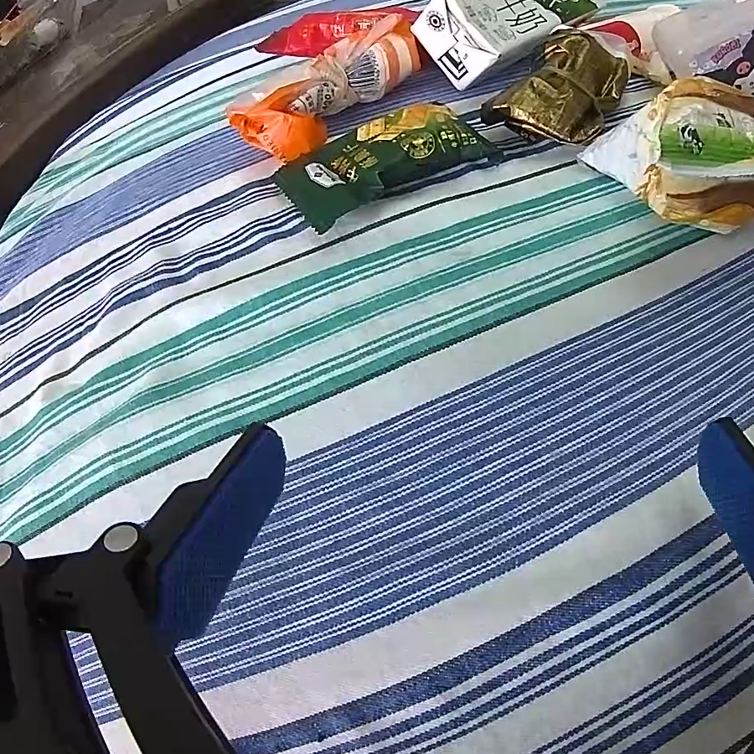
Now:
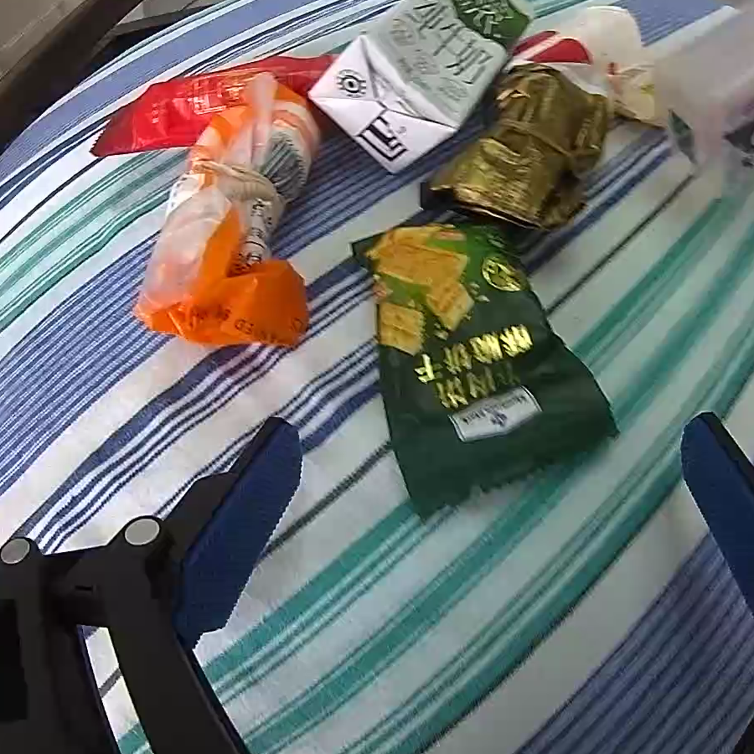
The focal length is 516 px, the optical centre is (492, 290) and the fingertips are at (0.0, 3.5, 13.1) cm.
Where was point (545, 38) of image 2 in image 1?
[604, 19]
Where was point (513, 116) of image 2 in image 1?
[555, 65]
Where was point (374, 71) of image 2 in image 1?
[450, 13]
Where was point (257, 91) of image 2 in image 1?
[377, 24]
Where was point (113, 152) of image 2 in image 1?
[272, 53]
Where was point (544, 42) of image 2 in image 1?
[601, 21]
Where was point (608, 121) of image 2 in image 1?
[627, 78]
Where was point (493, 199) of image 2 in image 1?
[537, 118]
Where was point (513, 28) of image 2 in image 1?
[577, 8]
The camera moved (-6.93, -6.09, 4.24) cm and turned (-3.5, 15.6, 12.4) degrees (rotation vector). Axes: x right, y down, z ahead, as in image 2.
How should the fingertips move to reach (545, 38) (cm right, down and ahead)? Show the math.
Match in image 1: (604, 19)
Lens distortion: large, but it mostly cancels out here
Without the rotation = (604, 19) rotated by (3.5, -15.6, -12.4) degrees = (398, -24)
Disparity in x = 398 - 545 = -147 px
Pixels from centre = 398 - 492 = -94 px
Depth = (focal length × move right - pixels from centre × move ahead) / disparity = (516 × (-6.93) - (-94) × 4.24) / (-147) = (-3575.88 - (-398.56)) / (-147) = -3177.32 / (-147) = 21.6 cm
Right of the camera ≈ 2.4 cm
Down from the camera ≈ -11.5 cm
From the fingertips = (right, down, depth) - fingertips = (2.4, -11.5, 21.6) - (0.0, 3.5, 13.1) = (2.4, -15.0, 8.5) cm
Between the fingers? no
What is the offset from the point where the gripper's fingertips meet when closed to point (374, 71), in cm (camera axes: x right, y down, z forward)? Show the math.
Match in image 1: (450, 13)
Lens distortion: large, but it mostly cancels out here
Without the rotation = (450, 13) rotated by (3.5, -15.6, -12.4) degrees = (227, -20)
Disparity in x = 227 - 374 = -147 px
Pixels from centre = 227 - 492 = -265 px
Depth = (focal length × move right - pixels from centre × move ahead) / disparity = (516 × (-6.93) - (-265) × 4.24) / (-147) = (-3575.88 - (-1123.6)) / (-147) = -2452.28 / (-147) = 16.7 cm
Right of the camera ≈ -4.2 cm
Down from the camera ≈ -7.7 cm
From the fingertips = (right, down, depth) - fingertips = (-4.2, -7.7, 16.7) - (0.0, 3.5, 13.1) = (-4.2, -11.2, 3.6) cm
Between the fingers? no
